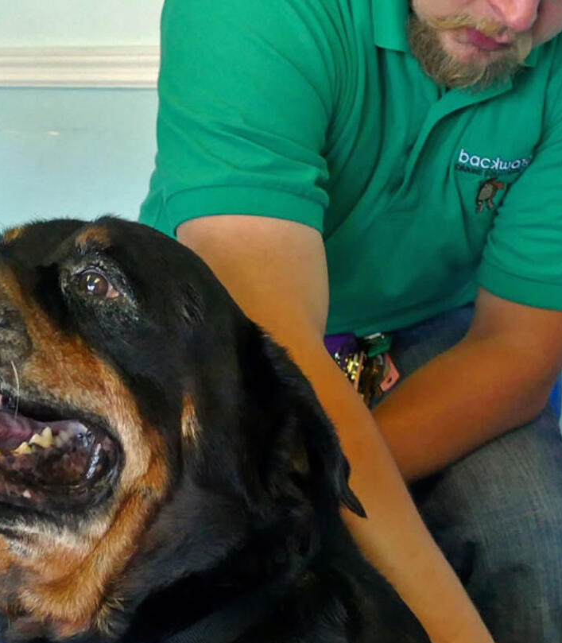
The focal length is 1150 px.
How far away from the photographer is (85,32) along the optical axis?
265 cm

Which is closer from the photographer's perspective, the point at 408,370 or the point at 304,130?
the point at 304,130

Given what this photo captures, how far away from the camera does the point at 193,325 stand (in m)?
1.20

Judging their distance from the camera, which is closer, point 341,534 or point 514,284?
point 341,534

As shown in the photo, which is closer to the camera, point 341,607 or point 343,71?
point 341,607

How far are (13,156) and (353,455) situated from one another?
5.58 ft

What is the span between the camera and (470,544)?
1647 mm

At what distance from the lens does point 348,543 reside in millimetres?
1272

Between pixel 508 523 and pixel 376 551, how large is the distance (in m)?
0.37

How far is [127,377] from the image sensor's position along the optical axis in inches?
46.7

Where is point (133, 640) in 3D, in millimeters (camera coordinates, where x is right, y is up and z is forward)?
(-155, -335, 1199)

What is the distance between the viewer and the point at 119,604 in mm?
1202

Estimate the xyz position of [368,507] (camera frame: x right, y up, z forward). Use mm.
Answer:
(102, -217, 1334)

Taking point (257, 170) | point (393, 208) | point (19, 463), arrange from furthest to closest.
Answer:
point (393, 208), point (257, 170), point (19, 463)

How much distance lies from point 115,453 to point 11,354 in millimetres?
154

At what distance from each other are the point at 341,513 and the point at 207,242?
388 mm

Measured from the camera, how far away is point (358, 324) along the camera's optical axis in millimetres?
1806

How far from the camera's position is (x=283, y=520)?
120cm

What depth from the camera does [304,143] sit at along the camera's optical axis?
1.51 meters

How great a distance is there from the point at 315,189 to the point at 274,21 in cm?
23

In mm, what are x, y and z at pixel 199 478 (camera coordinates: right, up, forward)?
(-85, -164, 1196)

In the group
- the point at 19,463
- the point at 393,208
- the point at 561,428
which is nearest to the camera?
the point at 19,463

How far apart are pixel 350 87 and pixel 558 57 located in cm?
33
